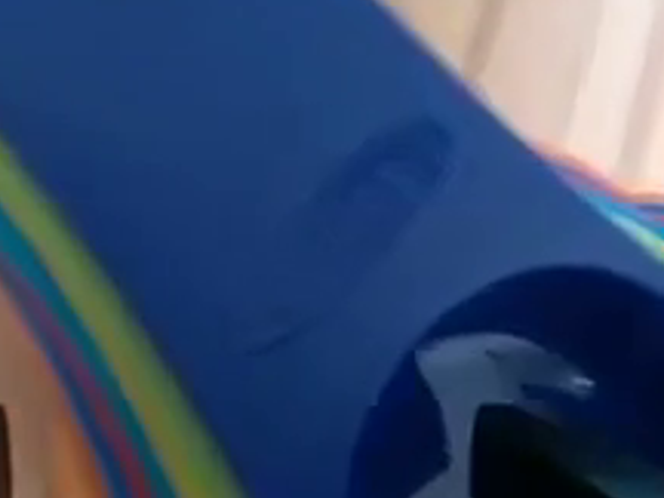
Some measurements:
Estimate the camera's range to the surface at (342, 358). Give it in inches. roughly 3.5 in
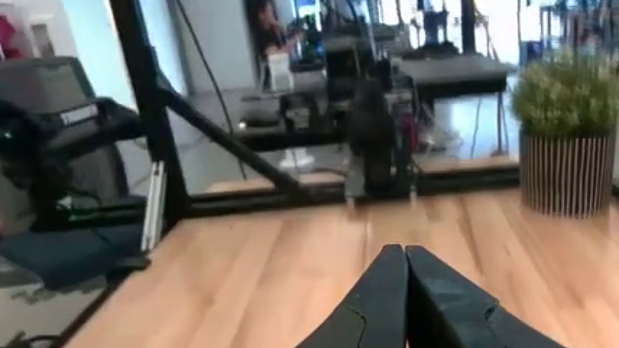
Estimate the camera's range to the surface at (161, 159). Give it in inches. roughly 32.5 in
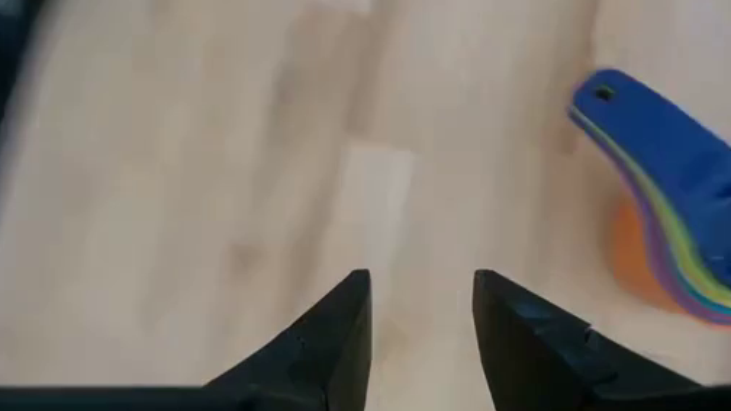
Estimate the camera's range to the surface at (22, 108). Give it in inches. roughly 11.5 in
